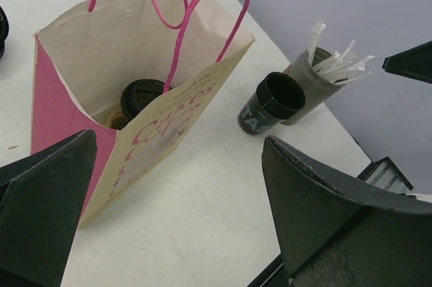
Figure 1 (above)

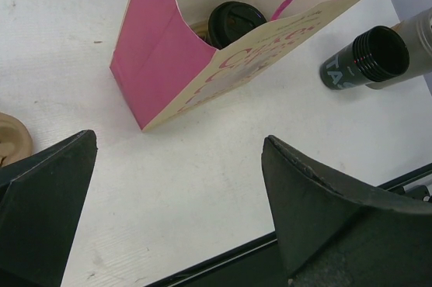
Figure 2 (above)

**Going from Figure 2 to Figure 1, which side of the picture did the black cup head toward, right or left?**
left

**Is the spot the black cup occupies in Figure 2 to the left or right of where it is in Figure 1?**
right

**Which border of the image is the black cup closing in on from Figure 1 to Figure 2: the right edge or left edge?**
right edge

